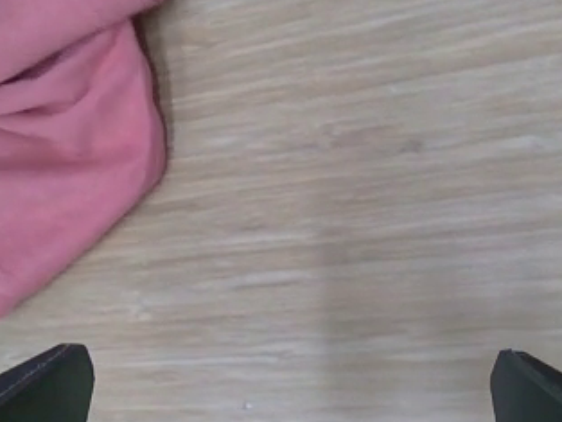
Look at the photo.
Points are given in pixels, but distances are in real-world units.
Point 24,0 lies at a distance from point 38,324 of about 143mm.
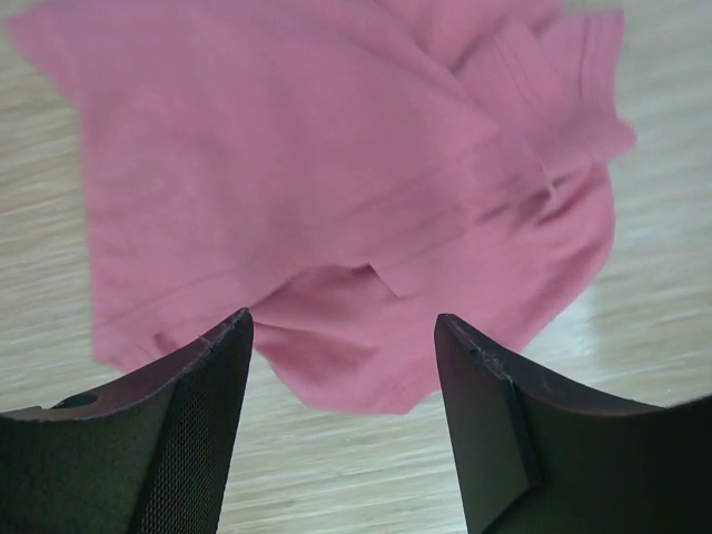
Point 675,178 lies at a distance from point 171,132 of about 297mm.
